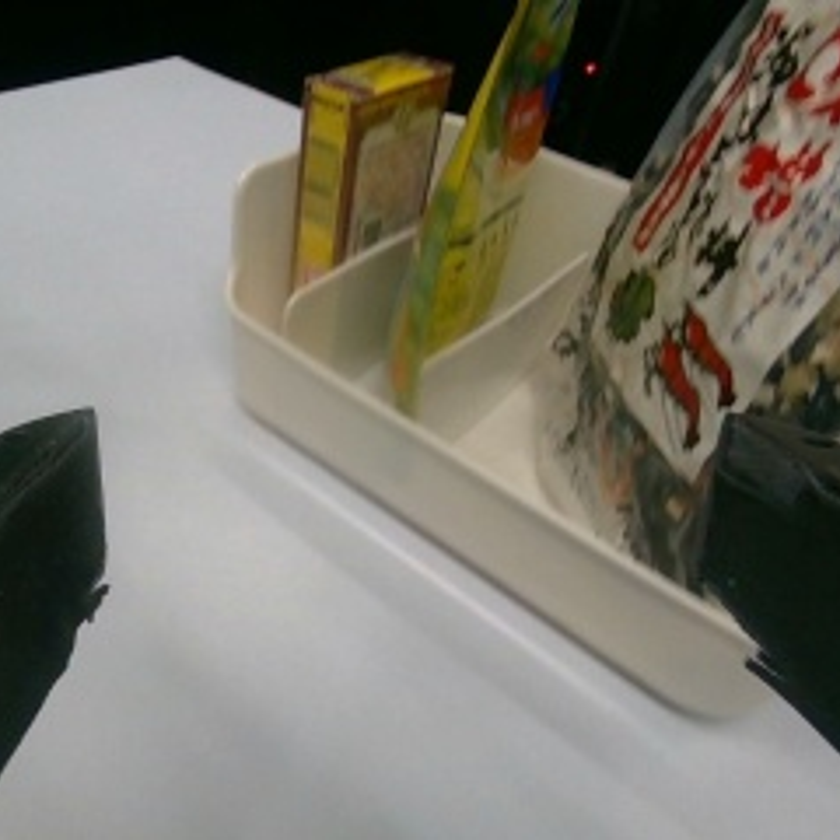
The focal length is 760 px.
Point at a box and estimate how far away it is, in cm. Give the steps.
Position in the image: (372, 103)
Edge pixels: (364, 245), (380, 56)
Size in the image = sqrt((380 - 364)^2 + (245 - 56)^2) = 190 px
Actual size ≈ 6.5 cm
Distance = focal length * actual size / size in the image = 760 * 6.5 / 190 = 26.0 cm
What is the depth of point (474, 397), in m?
0.293
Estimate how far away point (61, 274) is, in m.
0.369
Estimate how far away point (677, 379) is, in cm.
22.0
